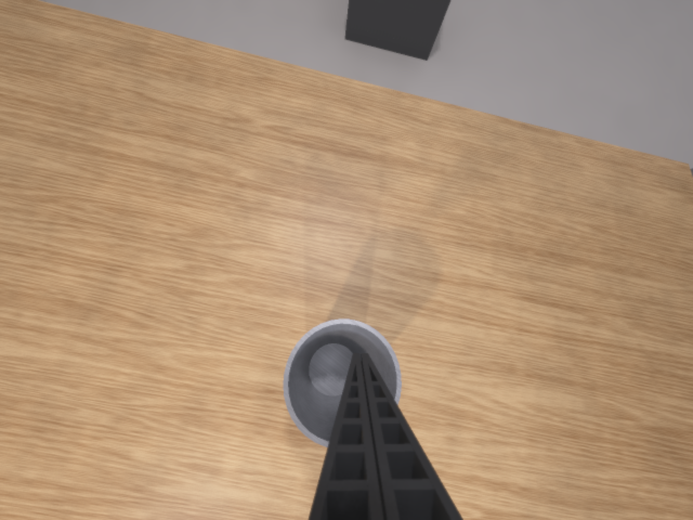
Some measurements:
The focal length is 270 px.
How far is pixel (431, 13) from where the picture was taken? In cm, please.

approx. 133 cm

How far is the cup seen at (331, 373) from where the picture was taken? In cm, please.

approx. 25 cm

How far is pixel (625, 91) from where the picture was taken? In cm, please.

approx. 166 cm

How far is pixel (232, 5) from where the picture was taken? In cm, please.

approx. 149 cm

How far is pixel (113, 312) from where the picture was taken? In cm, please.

approx. 25 cm

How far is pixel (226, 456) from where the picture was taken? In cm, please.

approx. 23 cm

